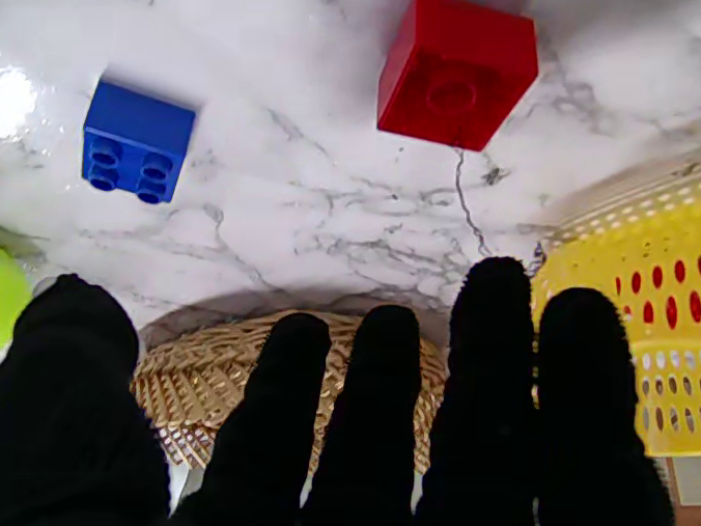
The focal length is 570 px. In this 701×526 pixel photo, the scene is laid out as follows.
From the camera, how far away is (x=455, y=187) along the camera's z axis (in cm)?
22.1

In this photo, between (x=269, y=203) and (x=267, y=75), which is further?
(x=269, y=203)

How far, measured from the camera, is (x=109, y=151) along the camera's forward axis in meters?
0.18

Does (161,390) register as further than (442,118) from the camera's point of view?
Yes

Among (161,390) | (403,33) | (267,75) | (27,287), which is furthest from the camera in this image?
(161,390)

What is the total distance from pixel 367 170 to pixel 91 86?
0.10 meters

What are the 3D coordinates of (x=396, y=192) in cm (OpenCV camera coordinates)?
(1.8, -2.8, 22.6)

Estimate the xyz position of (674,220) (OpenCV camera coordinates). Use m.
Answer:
(0.114, -0.015, 0.204)

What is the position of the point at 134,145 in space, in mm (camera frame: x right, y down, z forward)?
(-68, -37, 177)

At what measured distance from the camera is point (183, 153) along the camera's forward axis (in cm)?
18.3

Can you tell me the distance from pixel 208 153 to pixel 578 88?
127 mm

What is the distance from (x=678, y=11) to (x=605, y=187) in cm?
7.7

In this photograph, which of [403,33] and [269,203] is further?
[269,203]

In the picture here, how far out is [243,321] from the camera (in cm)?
36.0

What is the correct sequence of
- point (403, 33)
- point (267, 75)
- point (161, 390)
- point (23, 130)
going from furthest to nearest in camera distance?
point (161, 390) > point (23, 130) > point (267, 75) > point (403, 33)

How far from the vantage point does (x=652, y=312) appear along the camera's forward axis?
182 millimetres

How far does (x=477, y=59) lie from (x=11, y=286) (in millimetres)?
258

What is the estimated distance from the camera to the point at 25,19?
16.0cm

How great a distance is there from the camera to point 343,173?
21.7 centimetres

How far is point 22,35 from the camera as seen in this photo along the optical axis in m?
0.17

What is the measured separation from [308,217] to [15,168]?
122mm

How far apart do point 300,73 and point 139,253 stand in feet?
0.52

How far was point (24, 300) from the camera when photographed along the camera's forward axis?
29.1cm
